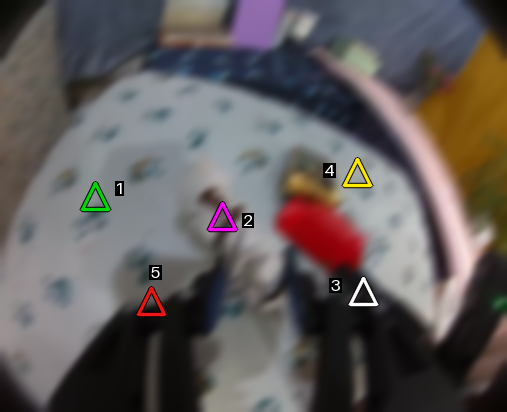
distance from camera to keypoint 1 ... 13.9cm
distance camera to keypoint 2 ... 10.4cm
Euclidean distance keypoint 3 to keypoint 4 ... 21.3cm
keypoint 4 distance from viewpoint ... 27.9cm
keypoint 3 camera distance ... 12.3cm
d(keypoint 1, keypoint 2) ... 13.8cm
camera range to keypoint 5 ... 12.1cm
